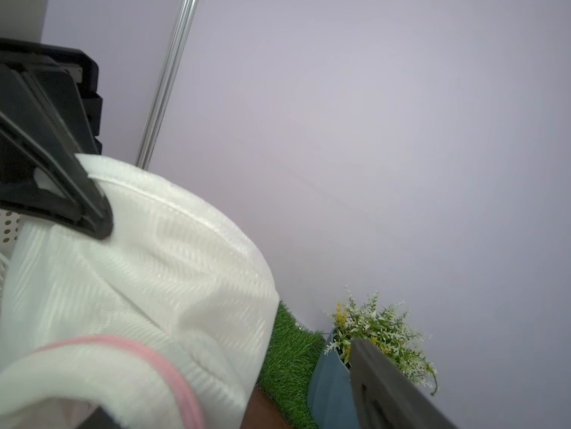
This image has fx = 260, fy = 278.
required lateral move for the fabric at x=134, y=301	left
